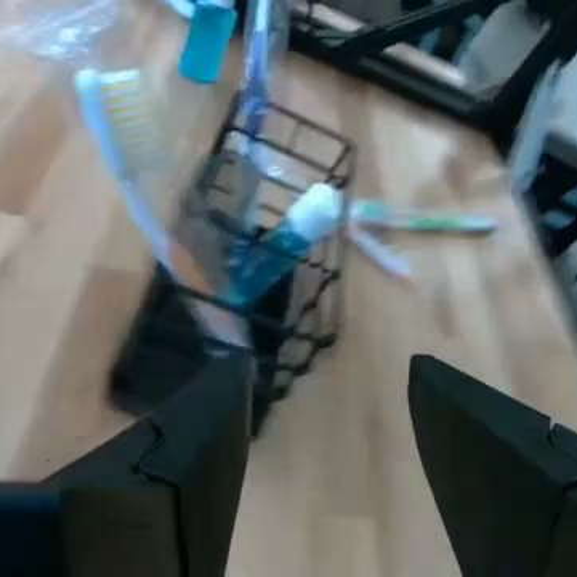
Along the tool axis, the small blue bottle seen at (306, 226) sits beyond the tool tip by 15.3 cm.
